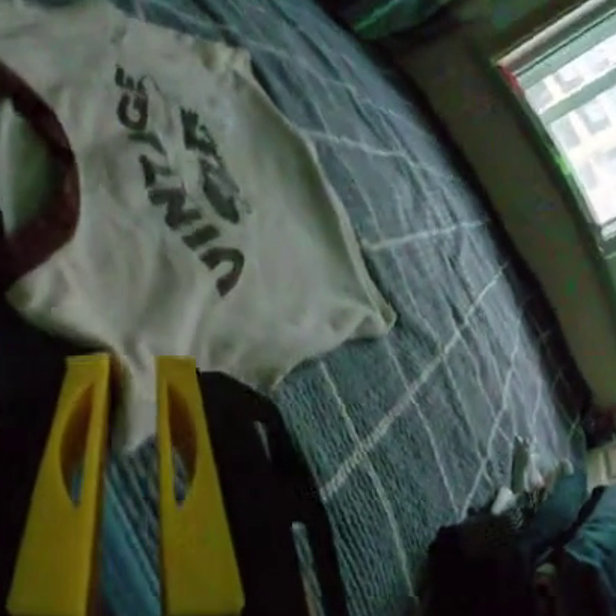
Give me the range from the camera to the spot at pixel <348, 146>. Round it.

Its depth is about 79 cm.

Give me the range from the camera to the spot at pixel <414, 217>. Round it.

Its depth is about 95 cm.

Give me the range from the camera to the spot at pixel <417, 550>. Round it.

Its depth is about 45 cm.

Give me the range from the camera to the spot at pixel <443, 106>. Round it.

Its depth is about 204 cm.

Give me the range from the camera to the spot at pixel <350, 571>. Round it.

Its depth is about 34 cm.

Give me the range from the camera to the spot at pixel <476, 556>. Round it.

Its depth is about 44 cm.

